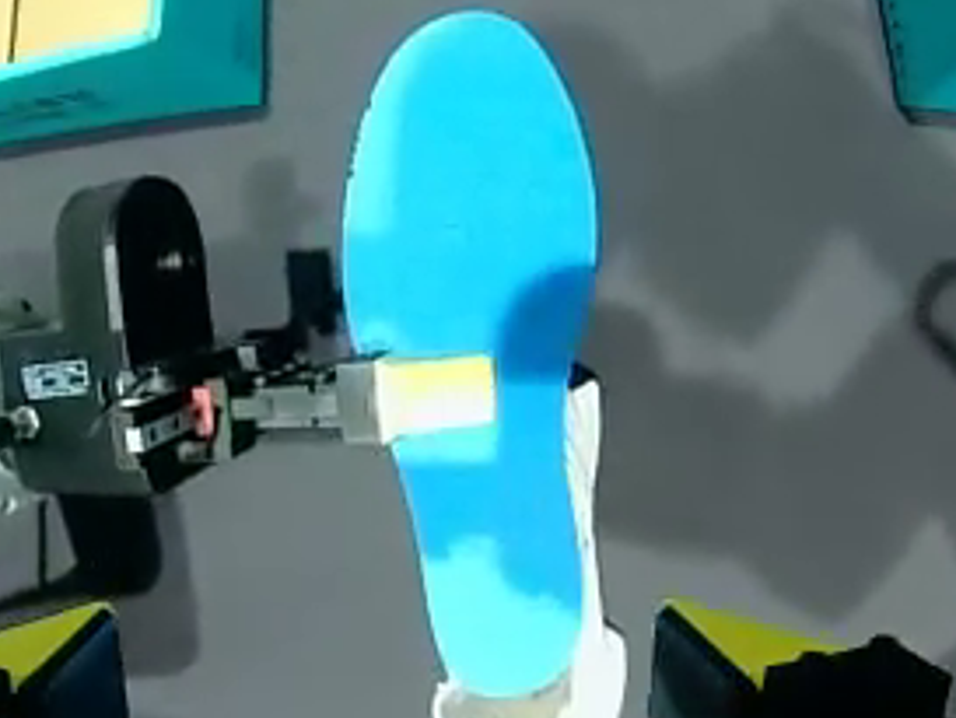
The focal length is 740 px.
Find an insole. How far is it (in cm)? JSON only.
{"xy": [467, 218], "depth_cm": 24.7}
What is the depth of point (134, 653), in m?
0.522
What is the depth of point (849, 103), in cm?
37.4
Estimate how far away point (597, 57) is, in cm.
41.0
